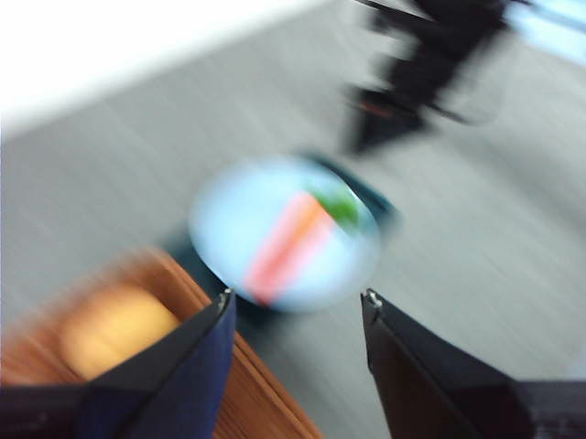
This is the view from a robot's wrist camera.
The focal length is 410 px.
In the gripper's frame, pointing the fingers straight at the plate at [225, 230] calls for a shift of 9.1 centimeters to the left and 11.9 centimeters down.
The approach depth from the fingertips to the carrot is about 34.0 centimeters.
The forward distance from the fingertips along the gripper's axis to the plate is 35.9 centimeters.
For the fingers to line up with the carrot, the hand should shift 1.3 centimeters to the left.
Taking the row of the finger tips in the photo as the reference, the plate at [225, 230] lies above it.
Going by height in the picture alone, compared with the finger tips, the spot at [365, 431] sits lower.
